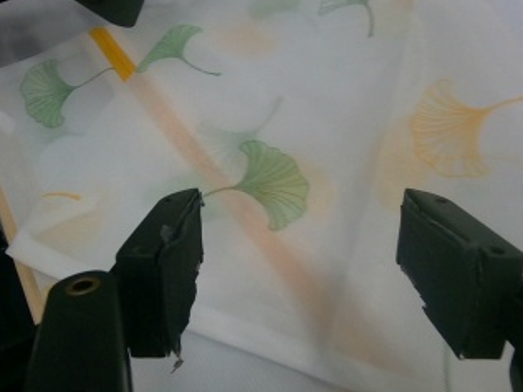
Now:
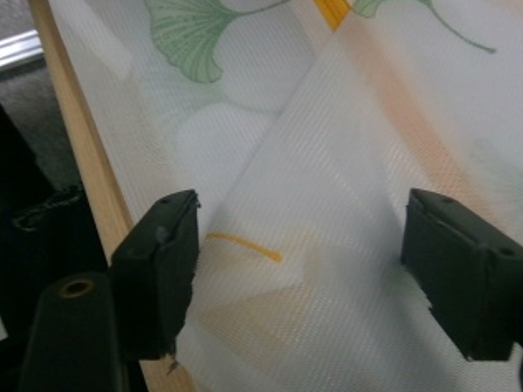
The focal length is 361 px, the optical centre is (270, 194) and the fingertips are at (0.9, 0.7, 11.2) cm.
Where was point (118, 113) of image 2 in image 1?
[6, 153]
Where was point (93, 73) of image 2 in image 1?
out of view
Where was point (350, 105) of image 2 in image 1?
[131, 118]
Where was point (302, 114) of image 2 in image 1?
[105, 129]
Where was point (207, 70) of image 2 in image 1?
[57, 120]
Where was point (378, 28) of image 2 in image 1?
[150, 76]
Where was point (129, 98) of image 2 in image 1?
[13, 144]
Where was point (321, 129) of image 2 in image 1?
[115, 133]
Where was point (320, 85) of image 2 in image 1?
[116, 111]
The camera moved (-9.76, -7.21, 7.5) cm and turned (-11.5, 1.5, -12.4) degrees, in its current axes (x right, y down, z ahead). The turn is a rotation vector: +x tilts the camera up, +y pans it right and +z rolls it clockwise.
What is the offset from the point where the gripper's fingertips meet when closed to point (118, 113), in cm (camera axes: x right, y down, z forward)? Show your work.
Same point in image 1: (6, 153)
Lens distortion: small
Without the rotation = (6, 153) rotated by (11.5, -1.5, 12.4) degrees = (-1, 13)
Parallax in x = -1 - 118 = -119 px
Pixels from centre = -1 - 270 = -271 px
Depth = (focal length * move right - pixels from centre * move ahead) / parallax = (361 * (-9.76) - (-271) * 7.5) / (-119) = (-3523.36 - (-2032.5)) / (-119) = -1490.86 / (-119) = 12.5 cm
Right of the camera = (x - centre x) * depth / focal length = (118 - 270) * 12.5 / 361 = -5.3 cm
Down from the camera = (y - centre y) * depth / focal length = (113 - 194) * 12.5 / 361 = -2.8 cm
From the fingertips = (right, down, depth) - fingertips = (-5.3, -2.8, 12.5) - (0.9, 0.7, 11.2) = (-6.2, -3.5, 1.3) cm
Is that point where the fingertips would close? no
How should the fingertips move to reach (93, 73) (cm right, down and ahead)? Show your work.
Same point in image 1: out of view, so can't triangulate
Depth by eye: about 12.3 cm
Right of the camera = (x - centre x) * depth / focal length = (93 - 270) * 12.3 / 361 = -6.0 cm
Down from the camera = (y - centre y) * depth / focal length = (73 - 194) * 12.3 / 361 = -4.1 cm
From the fingertips = (right, down, depth) - fingertips = (-6.0, -4.1, 12.3) - (0.9, 0.7, 11.2) = (-6.9, -4.8, 1.1) cm
Is that point where the fingertips would close? no
